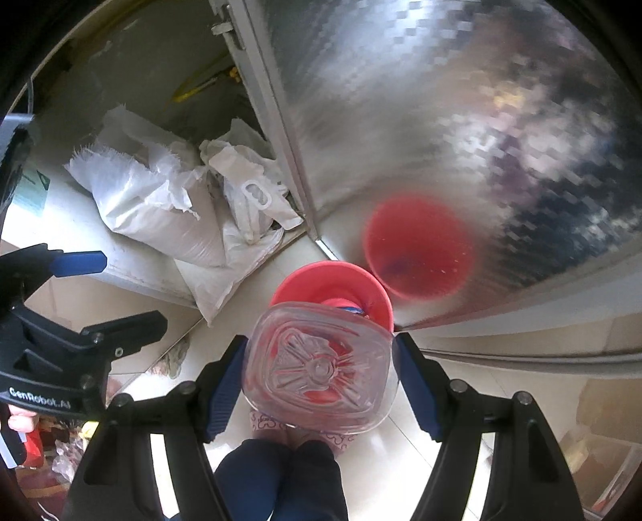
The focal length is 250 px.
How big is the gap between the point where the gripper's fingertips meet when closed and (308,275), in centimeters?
30.5

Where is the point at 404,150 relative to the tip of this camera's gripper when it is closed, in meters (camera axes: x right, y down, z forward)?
(0.049, -0.112, 0.001)

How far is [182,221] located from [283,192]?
0.206 m

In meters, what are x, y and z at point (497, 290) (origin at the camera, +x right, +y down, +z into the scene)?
(0.117, 0.012, 0.132)

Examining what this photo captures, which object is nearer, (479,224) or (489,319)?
(479,224)

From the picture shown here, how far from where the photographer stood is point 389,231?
0.240 metres

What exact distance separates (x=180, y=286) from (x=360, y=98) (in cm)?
52.6

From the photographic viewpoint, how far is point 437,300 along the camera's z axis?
0.238m

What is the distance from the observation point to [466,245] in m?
0.139

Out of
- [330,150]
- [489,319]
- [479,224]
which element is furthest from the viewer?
[330,150]

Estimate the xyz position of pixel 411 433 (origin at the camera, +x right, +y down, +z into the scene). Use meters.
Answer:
(0.243, 0.435, 0.523)

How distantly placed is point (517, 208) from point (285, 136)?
0.901 feet

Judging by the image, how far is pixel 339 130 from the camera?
6.96 inches

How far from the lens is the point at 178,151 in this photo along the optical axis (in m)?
0.320

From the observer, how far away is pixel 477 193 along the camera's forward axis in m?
0.101

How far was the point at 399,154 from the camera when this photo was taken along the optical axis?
0.451 ft

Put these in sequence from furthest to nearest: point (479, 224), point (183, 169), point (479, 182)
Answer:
point (183, 169) > point (479, 224) > point (479, 182)

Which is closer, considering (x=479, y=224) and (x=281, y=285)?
(x=479, y=224)

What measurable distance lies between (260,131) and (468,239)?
383 mm

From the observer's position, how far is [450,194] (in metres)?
0.121

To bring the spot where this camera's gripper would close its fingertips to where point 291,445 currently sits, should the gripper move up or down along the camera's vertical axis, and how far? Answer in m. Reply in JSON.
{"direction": "down", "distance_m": 0.411}

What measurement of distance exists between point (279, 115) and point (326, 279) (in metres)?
0.304

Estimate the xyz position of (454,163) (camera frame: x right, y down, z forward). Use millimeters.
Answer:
(67, -56, 102)

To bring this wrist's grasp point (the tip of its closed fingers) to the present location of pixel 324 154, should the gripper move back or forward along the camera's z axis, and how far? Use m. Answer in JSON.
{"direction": "forward", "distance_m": 0.106}

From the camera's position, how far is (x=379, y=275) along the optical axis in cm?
37.7

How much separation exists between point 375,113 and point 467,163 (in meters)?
0.067

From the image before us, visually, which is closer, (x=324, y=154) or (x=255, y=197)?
(x=324, y=154)
